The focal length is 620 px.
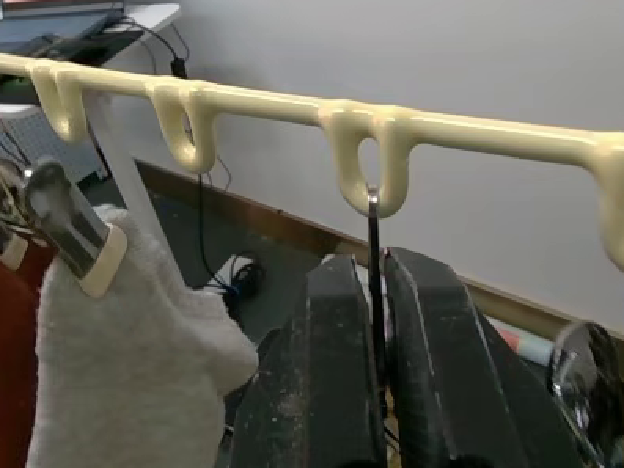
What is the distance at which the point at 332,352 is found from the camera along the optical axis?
71 mm

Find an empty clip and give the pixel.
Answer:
(373,244)

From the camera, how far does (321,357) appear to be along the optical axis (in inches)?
2.75

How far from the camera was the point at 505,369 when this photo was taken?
0.070 metres

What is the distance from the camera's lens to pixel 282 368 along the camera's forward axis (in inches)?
2.81

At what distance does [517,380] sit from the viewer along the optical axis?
6.9 cm

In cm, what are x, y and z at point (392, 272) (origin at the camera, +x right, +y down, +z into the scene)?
(1.2, 0.6, 9.2)

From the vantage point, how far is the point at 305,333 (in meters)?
0.074

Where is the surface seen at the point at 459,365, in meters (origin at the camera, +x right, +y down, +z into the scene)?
(0.016, 0.015, 0.069)

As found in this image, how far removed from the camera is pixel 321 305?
0.079m

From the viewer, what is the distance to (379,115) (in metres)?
0.105
